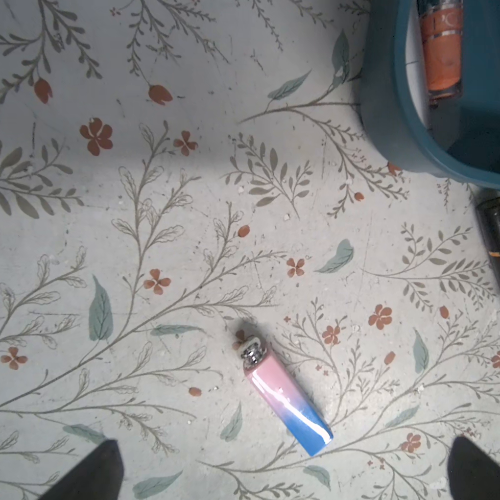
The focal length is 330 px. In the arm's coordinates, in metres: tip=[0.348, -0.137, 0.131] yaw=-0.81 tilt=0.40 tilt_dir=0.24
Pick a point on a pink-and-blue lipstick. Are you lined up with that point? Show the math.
Pink-and-blue lipstick: pixel (274, 383)
Spot straight below the gripper: (245, 330)
Gap right in the picture ≈ 0.014 m
Gap up in the picture ≈ -0.026 m
Picture right, in the arm's axes = (cos(yaw), sin(yaw)) = (cos(-0.81), sin(-0.81)) = (0.689, -0.724)
Picture up, in the arm's axes = (-sin(yaw), cos(yaw)) = (0.724, 0.689)
Move = gap right × picture right + gap up × picture up = 0.014 × (0.689, -0.724) + (-0.026) × (0.724, 0.689) = (-0.009, -0.028) m
Target = tip + move = (0.348, -0.137) + (-0.009, -0.028) = (0.339, -0.165) m
Length of the move = √((-0.009)² + (-0.028)²) = 0.029 m
Lined up (within 0.02 m)? 0.029 ≥ 0.02, so no
